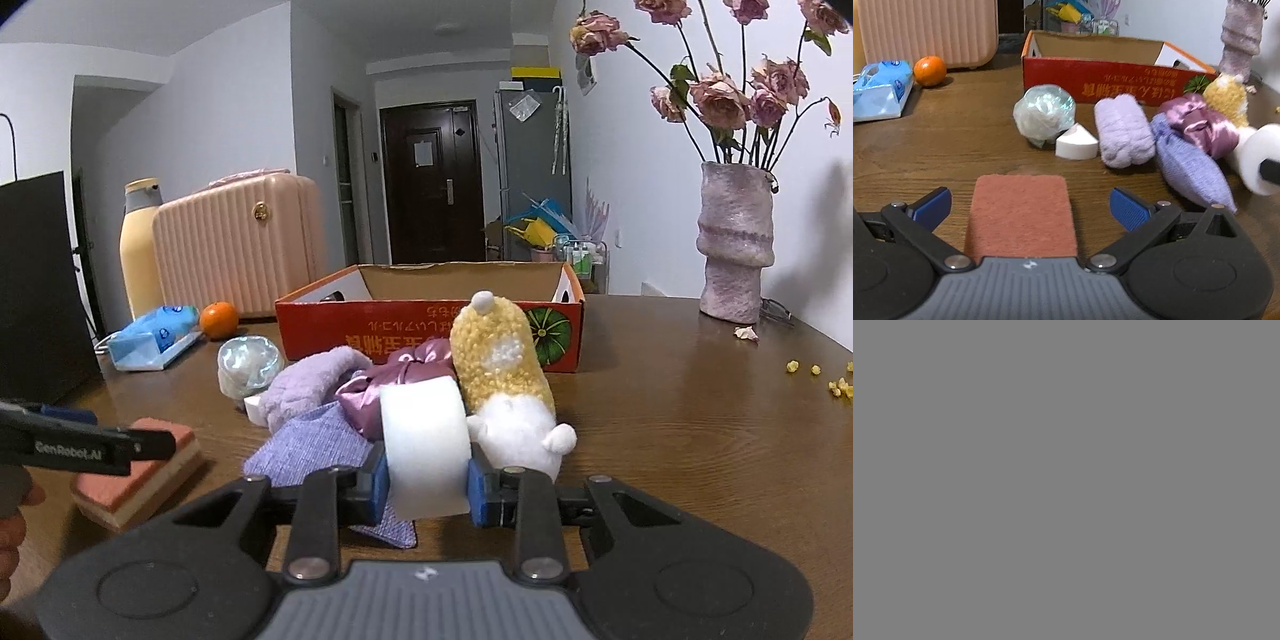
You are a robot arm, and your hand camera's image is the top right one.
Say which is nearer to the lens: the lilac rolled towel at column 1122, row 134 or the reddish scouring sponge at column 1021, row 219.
The reddish scouring sponge.
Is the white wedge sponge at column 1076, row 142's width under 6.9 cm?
Yes.
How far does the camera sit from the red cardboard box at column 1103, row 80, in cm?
35.1 cm.
